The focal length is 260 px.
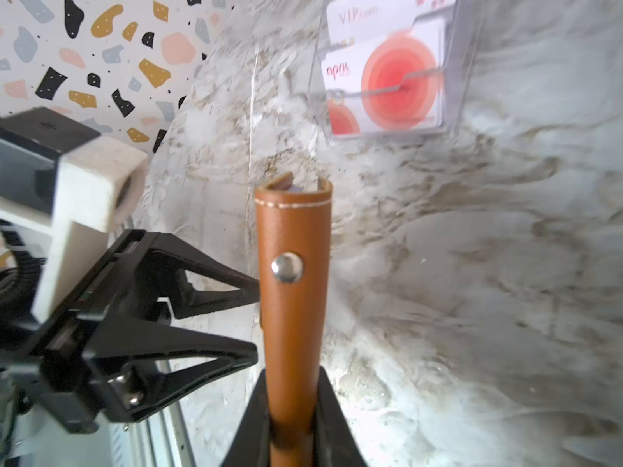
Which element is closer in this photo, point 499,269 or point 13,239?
point 13,239

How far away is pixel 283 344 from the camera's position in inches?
2.38

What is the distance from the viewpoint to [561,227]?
0.14 m

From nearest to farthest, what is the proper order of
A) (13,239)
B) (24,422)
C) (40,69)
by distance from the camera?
(13,239)
(40,69)
(24,422)

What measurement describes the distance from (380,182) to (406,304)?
86mm

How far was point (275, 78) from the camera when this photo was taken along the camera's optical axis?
325mm

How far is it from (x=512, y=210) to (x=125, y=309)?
0.735 ft

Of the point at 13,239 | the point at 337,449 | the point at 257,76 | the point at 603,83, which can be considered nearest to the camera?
the point at 337,449

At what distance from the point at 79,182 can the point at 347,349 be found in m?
0.17

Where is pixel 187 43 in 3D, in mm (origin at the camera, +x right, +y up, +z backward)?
(-247, 352, -497)

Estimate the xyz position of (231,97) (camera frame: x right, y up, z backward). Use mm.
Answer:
(-120, 190, -379)

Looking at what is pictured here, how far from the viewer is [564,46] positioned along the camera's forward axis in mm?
163

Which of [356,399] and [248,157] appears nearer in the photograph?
[356,399]

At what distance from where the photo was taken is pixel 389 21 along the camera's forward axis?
183 mm

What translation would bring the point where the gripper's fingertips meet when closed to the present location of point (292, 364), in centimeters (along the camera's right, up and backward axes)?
(0.3, 2.0, 3.2)

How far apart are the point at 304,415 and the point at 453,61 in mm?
196

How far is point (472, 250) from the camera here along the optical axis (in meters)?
0.16

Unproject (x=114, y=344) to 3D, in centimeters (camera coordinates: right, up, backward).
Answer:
(-9.1, -4.8, -11.5)

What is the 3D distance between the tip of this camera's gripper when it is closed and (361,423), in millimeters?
105

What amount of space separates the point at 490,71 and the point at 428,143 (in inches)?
2.18

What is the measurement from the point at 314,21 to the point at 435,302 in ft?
1.04

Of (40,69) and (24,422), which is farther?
(24,422)

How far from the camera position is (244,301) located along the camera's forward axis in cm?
18.5

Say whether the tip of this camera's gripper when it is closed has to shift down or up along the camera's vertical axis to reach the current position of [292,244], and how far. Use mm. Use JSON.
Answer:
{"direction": "up", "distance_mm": 47}

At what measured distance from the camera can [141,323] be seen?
0.13 m

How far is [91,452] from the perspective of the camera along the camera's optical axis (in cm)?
34.3

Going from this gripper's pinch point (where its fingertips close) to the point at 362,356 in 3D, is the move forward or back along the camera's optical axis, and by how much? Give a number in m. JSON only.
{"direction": "forward", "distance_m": 0.085}
